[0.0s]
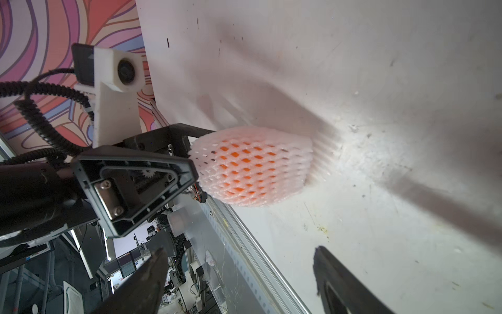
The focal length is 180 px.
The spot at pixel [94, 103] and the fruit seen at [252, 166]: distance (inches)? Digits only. 6.3
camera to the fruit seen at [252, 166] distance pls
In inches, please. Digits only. 5.2
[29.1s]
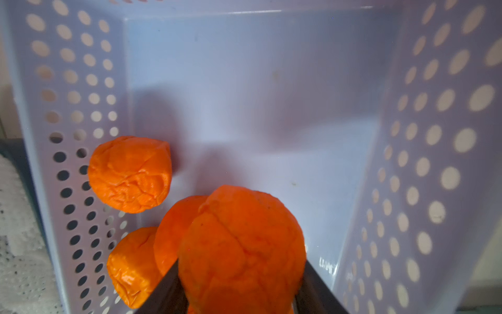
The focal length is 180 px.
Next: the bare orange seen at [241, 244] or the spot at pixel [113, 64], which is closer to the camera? bare orange seen at [241, 244]
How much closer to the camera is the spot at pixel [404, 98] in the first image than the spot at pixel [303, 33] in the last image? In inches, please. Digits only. 1.7
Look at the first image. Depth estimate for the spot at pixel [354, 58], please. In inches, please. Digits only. 4.0
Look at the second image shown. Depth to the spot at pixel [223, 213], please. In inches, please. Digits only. 2.9
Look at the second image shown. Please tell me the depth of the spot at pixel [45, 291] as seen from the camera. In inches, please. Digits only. 7.1
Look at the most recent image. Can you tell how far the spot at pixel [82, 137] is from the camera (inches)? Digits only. 6.0
